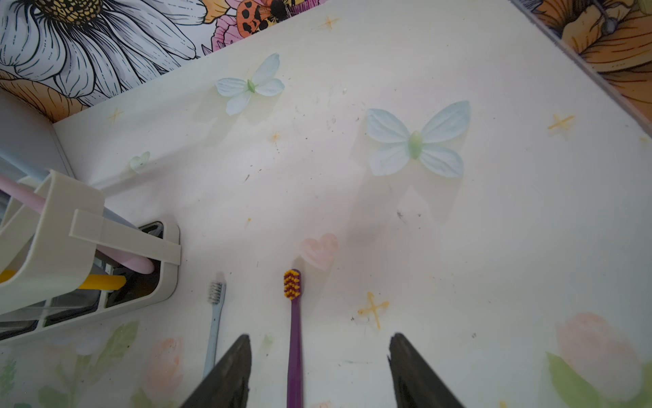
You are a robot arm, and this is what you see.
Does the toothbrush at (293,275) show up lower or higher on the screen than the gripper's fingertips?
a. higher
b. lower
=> a
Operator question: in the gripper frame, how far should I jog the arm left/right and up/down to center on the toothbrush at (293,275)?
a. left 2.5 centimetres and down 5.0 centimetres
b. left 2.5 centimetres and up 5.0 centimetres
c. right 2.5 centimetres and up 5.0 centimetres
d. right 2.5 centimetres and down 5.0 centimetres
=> a
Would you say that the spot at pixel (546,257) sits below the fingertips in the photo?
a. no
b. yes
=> a
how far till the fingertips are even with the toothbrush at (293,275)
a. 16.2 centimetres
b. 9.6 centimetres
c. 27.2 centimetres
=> b
